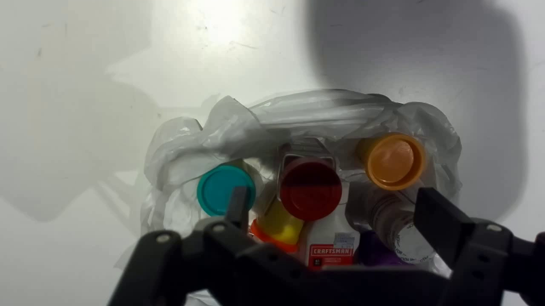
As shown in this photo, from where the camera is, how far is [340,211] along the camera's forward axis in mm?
303

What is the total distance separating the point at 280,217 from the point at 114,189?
179 millimetres

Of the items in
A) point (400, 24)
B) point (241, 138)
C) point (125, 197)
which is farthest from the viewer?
point (125, 197)

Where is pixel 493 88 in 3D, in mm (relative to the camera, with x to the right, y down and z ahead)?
(219, -66, 311)

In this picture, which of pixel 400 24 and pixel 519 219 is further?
pixel 519 219

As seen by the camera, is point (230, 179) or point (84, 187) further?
point (84, 187)

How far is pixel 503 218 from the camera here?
0.351 m

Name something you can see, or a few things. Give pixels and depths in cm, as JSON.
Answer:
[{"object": "dark red lid", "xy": [311, 189], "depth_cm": 24.1}, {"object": "white-capped bottle", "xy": [404, 235], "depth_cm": 25.7}, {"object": "orange-lidded tub", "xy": [394, 161], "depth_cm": 27.2}, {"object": "turquoise-lidded tub", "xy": [221, 191], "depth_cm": 26.9}, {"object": "white bottle", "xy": [330, 244], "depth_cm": 30.5}, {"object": "yellow tub", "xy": [279, 225], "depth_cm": 29.2}]

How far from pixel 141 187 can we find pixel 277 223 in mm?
151

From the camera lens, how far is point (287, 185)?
0.793 ft

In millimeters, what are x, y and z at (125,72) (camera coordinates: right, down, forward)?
(-141, -79, 299)

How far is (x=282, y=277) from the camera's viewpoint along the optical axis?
8.3 cm

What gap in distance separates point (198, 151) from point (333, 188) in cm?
11.1

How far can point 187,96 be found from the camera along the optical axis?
306mm

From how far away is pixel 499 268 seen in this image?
0.087m

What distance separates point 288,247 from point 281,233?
1.6 centimetres

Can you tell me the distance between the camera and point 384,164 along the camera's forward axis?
0.272 meters

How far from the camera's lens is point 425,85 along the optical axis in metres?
0.308
